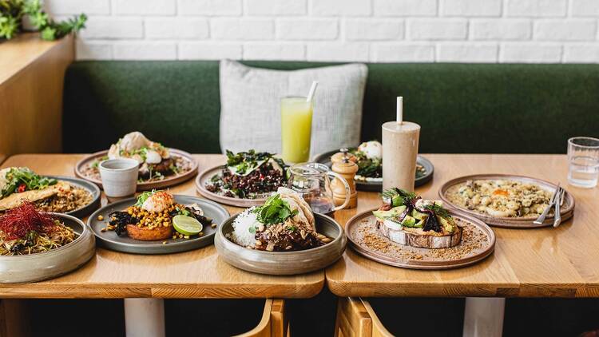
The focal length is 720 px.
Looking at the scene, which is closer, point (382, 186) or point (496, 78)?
point (382, 186)

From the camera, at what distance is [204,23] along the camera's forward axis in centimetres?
322

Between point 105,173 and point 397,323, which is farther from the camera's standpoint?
point 397,323

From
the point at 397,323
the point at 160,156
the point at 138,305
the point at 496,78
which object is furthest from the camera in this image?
the point at 496,78

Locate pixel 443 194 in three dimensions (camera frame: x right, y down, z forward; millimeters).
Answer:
(399, 72, 1986)

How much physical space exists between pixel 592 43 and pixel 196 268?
8.06 ft

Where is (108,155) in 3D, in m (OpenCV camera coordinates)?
(-0.60, -0.04, 2.23)

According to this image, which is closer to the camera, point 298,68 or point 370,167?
point 370,167

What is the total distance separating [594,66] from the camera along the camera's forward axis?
312 cm

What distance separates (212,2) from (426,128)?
1.10m

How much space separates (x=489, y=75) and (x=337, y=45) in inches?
26.9

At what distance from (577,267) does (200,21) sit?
215 centimetres

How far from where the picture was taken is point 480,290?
148 cm

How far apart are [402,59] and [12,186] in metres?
1.93

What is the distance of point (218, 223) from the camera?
5.89ft

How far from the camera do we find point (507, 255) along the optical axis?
1622mm

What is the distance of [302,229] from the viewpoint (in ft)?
5.13

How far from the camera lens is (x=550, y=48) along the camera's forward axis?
3273 millimetres

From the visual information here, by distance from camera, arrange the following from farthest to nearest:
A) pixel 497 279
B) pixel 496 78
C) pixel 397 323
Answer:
pixel 496 78, pixel 397 323, pixel 497 279

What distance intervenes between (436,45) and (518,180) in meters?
1.28

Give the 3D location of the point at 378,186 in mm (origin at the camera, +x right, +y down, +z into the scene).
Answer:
(223, 51, 2029)

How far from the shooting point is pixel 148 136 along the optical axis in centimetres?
313

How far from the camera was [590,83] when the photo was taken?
10.1 ft
